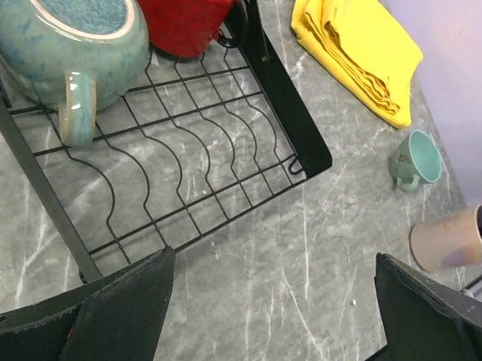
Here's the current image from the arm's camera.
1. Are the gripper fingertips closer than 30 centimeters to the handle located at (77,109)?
Yes
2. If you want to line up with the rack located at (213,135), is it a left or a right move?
Left
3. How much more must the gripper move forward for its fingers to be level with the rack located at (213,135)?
0.255 meters
